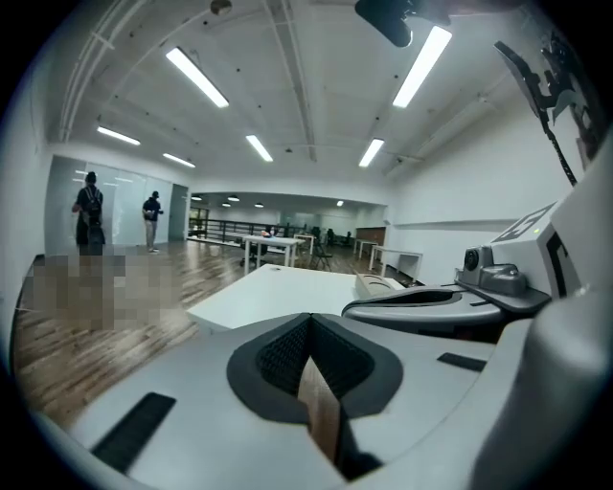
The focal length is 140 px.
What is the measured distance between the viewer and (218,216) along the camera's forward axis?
5.31 meters

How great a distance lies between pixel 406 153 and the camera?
284.7cm

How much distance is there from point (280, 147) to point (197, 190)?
3.67 metres

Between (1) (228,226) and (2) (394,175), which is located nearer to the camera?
(2) (394,175)

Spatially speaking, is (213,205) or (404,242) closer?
(404,242)

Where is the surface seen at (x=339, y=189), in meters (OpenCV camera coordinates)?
(1.005, -1.744, 4.543)

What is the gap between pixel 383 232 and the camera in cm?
526.7

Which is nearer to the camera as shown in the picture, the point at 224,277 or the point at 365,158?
the point at 224,277

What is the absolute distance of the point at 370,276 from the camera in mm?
603

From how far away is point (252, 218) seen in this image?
5.52 meters

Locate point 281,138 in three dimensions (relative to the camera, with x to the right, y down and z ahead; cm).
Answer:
(-77.4, -293.5, 350.5)

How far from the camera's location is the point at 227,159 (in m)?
4.49

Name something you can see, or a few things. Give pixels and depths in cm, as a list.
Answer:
- table (269, 291): 51.9 cm

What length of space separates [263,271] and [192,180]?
6436 millimetres

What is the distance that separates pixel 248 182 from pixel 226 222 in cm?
178.3

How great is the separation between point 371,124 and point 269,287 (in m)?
3.61

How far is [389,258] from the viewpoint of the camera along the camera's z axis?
14.510 feet

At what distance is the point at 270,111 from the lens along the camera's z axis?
2478 mm
